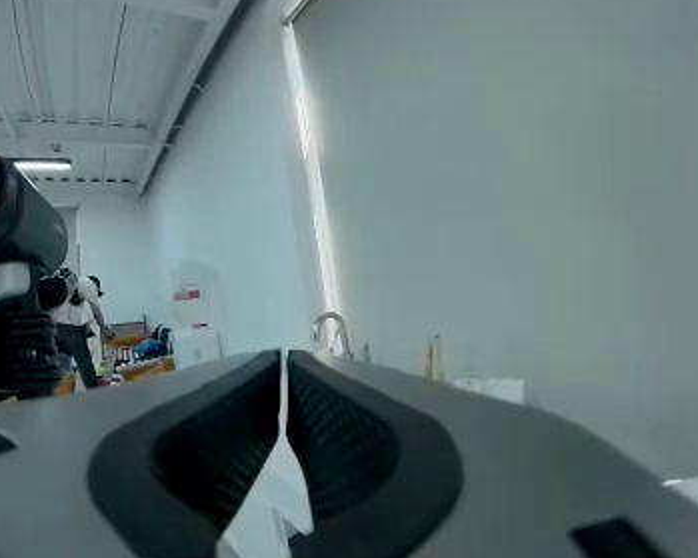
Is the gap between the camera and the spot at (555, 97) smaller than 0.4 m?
nope
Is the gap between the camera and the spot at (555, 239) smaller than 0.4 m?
nope
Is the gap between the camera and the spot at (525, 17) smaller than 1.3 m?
yep
